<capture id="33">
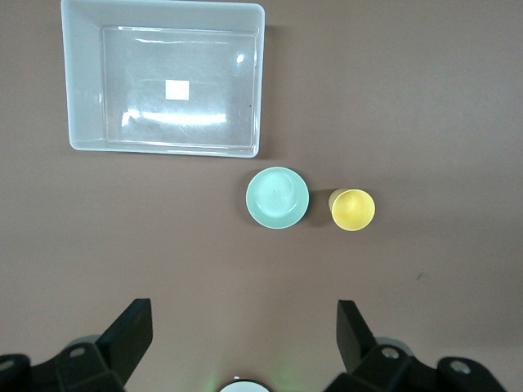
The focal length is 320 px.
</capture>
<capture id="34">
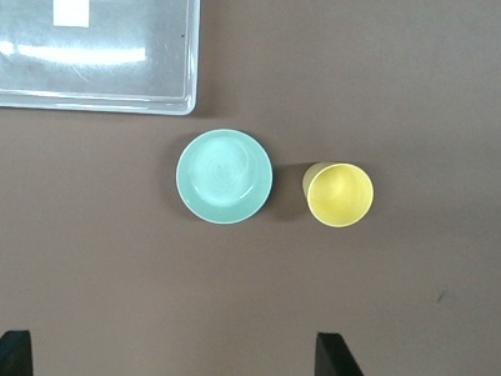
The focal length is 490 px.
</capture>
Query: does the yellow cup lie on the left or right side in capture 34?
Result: right
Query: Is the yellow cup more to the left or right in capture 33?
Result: right
